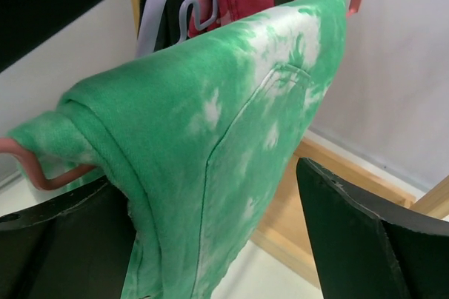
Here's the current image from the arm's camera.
How far do I need to slide sideways to line up with the green trousers at (236, 136)? -> 0.8 cm right
